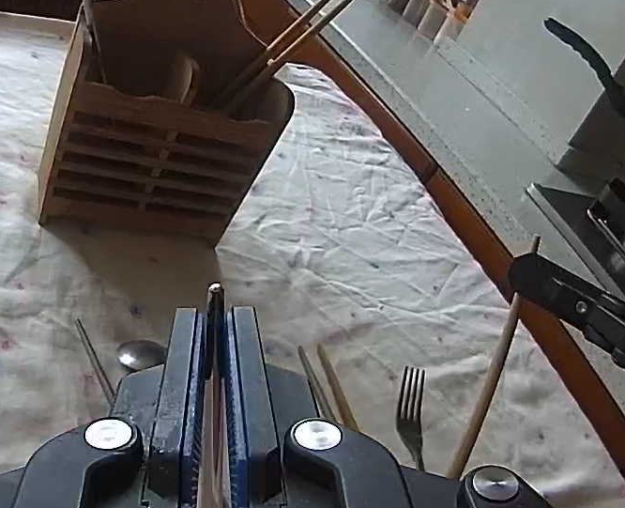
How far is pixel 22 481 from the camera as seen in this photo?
0.217 ft

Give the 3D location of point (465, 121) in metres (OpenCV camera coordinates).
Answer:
(0.239, -0.194, 0.850)

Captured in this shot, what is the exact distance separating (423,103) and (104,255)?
0.562m

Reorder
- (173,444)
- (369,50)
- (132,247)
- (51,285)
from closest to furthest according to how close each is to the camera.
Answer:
(173,444)
(51,285)
(132,247)
(369,50)

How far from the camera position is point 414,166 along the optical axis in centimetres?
79.4

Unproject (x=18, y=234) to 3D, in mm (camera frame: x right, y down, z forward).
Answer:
(-194, -10, 350)

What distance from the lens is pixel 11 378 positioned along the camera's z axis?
0.924ft

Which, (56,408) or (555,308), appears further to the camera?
(56,408)

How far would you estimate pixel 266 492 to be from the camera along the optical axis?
0.076m

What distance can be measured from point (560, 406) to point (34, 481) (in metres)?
0.555

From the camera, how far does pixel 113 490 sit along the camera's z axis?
0.073 meters

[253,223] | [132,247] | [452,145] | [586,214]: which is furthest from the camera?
[586,214]

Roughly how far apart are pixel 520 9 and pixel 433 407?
0.837 m

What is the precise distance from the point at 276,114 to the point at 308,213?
0.575 ft

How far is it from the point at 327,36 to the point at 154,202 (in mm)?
619

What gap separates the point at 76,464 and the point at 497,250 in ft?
2.125

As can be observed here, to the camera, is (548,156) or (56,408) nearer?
(56,408)

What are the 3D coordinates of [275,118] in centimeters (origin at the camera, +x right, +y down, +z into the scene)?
(-2.4, -9.1, 38.5)

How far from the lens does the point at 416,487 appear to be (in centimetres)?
7.9

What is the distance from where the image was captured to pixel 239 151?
38.9 cm

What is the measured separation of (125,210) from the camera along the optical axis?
392 mm

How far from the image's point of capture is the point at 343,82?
2.901ft

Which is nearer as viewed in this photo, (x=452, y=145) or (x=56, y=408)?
(x=56, y=408)
